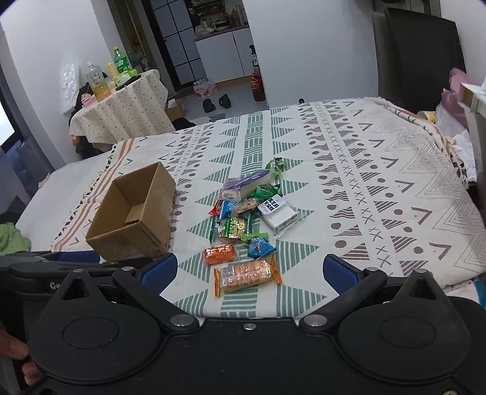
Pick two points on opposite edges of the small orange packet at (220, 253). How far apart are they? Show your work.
Physical span ≈ 5.6 cm
Edge pixels: (203, 257), (235, 251)
Span in the image = √((235 - 203)² + (257 - 251)²) = 33 px
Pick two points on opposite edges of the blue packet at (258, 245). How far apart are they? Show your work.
Physical span ≈ 3.1 cm
Edge pixels: (255, 238), (263, 255)
Span in the image = √((263 - 255)² + (255 - 238)²) = 19 px
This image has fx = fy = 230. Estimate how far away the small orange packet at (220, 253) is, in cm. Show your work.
Depth = focal length · physical span / span in the image = 230 · 5.6 / 33 = 39.0 cm
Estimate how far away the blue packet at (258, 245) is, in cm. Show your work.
Depth = focal length · physical span / span in the image = 230 · 3.1 / 19 = 37.5 cm
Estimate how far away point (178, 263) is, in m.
0.399
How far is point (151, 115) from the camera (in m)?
1.072
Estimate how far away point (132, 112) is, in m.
0.963
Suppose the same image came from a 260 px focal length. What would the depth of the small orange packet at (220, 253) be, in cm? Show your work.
Depth = focal length · physical span / span in the image = 260 · 5.6 / 33 = 44.1 cm
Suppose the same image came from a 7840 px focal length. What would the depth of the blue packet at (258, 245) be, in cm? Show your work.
Depth = focal length · physical span / span in the image = 7840 · 3.1 / 19 = 1279.2 cm
